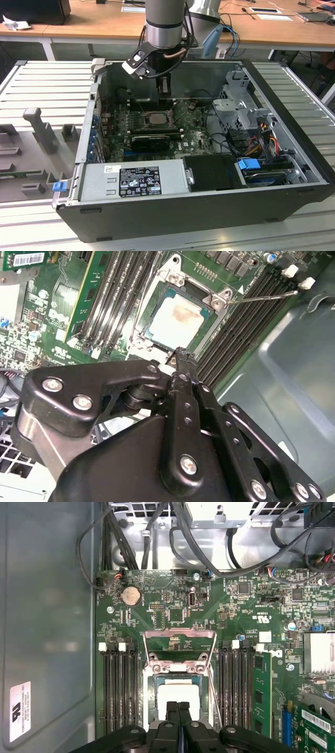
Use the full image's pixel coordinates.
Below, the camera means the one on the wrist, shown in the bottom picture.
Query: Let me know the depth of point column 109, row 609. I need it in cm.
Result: It's roughly 22.9 centimeters from the lens.
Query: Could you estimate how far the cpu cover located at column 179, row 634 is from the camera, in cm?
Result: It's about 22.5 centimeters away.
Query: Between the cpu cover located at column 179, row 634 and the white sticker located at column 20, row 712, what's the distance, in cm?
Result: Around 15.1 centimeters, point to point.
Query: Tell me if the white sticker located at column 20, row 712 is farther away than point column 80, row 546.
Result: no
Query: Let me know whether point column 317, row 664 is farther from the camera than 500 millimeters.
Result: no
